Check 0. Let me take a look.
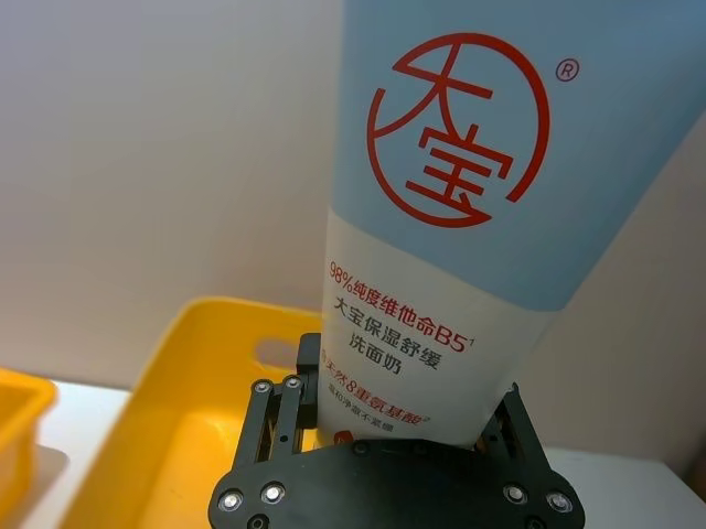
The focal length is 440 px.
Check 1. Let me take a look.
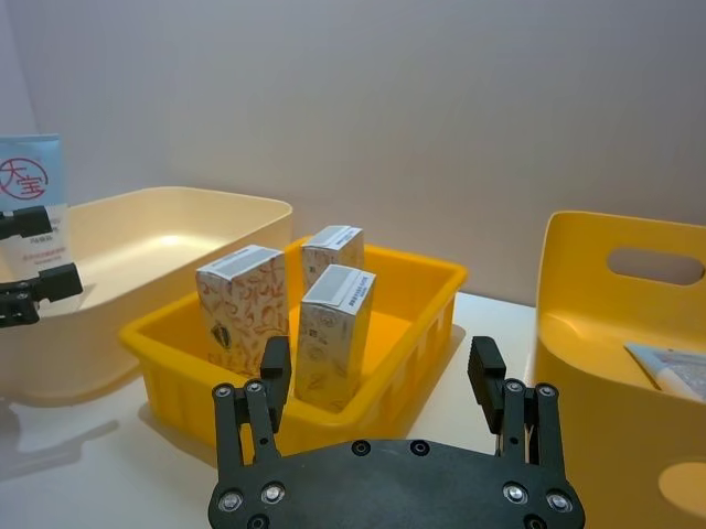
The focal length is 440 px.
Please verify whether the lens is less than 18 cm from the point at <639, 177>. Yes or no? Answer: No
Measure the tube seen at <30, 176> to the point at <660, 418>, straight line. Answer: Roughly 49.9 cm
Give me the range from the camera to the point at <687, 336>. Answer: Roughly 41.4 cm
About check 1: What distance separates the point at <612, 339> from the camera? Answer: Roughly 42.9 cm
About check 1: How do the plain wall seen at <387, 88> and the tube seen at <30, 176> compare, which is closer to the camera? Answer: The tube
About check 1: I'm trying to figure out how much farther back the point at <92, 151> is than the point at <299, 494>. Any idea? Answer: Roughly 60.5 cm
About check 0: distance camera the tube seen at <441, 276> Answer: Roughly 9.0 cm
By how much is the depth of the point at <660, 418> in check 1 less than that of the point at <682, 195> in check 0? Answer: 23.4 cm
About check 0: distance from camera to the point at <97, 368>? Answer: Roughly 39.4 cm
